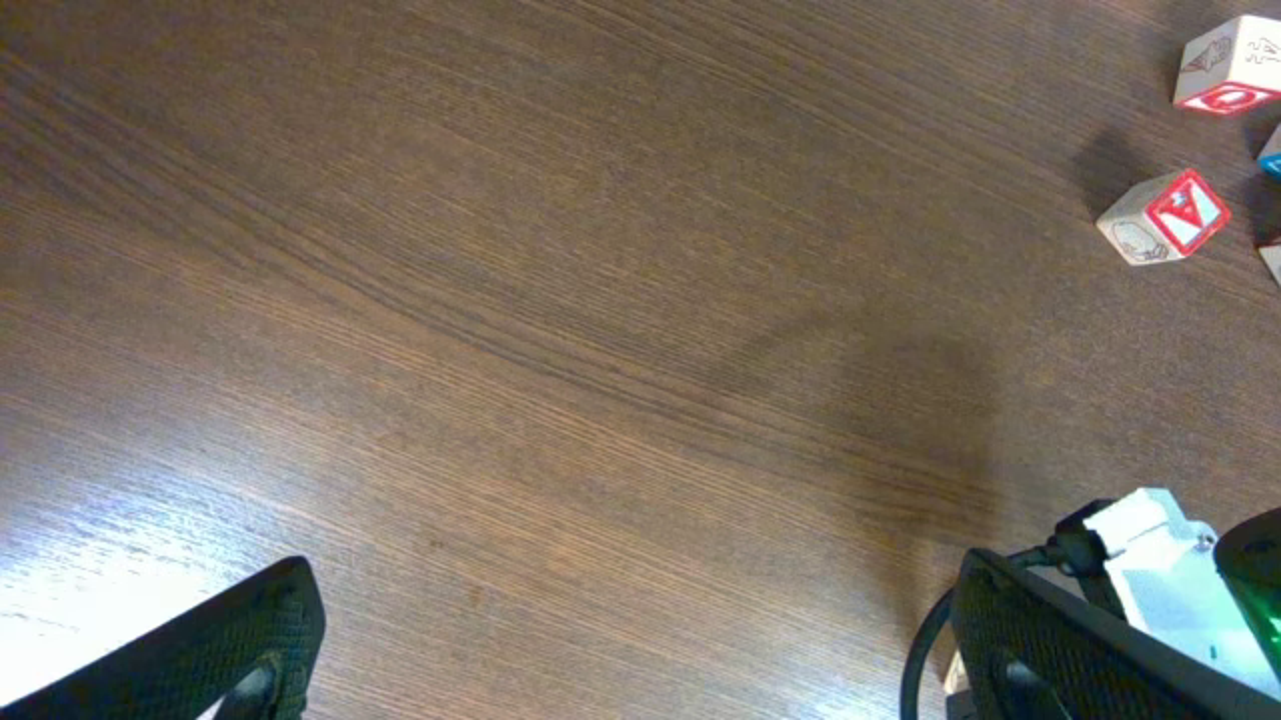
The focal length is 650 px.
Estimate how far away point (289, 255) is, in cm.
31.1
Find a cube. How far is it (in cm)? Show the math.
Position in the image: (1167, 217)
Edges: (1136, 187), (1192, 252)
Span in pixels = √((1192 - 1136)² + (252 - 187)²) = 86 px
Actual span ≈ 3.9 cm
Distance from the camera = focal length × actual span / span in pixels = 650 × 3.9 / 86 = 29.5 cm
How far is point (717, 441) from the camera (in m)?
0.319
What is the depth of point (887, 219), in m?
0.319
